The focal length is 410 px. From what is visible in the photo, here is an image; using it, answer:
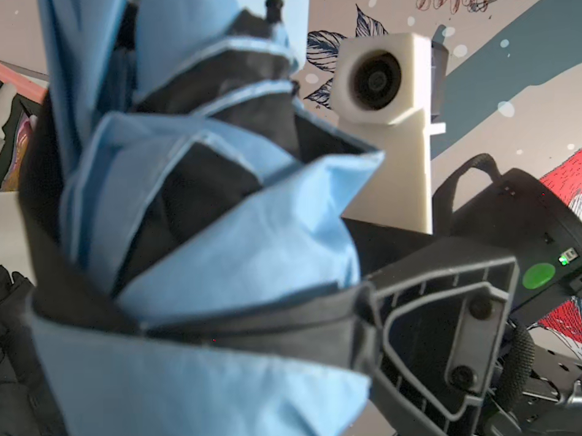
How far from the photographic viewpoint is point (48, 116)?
0.213 feet

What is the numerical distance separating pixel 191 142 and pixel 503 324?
4.96 inches

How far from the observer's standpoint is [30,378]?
10.75 inches

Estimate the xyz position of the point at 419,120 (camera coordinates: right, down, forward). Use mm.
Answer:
(49, -36, 179)

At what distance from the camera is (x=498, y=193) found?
0.245 metres

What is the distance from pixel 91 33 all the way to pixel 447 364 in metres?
0.137

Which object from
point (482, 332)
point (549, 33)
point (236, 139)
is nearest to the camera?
point (236, 139)

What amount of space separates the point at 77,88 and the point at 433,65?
161mm

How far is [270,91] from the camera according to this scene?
6.8cm

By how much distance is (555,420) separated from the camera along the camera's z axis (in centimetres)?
29.7

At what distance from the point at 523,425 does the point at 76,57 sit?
1.041 feet

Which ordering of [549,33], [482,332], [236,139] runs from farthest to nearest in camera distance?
[549,33]
[482,332]
[236,139]

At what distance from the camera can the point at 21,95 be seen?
1.787 ft

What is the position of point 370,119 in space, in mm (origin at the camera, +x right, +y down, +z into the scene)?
(31, -38, 183)

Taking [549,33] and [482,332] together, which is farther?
[549,33]

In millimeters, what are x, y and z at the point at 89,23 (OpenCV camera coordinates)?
(-33, -29, 63)

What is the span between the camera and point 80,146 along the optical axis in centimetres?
6.3

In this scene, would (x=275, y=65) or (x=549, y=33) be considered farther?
(x=549, y=33)

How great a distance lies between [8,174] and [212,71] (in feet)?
1.621

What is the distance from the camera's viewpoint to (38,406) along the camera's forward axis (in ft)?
0.879

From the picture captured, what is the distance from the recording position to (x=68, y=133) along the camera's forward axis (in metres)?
0.063

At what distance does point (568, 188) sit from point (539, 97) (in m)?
0.131
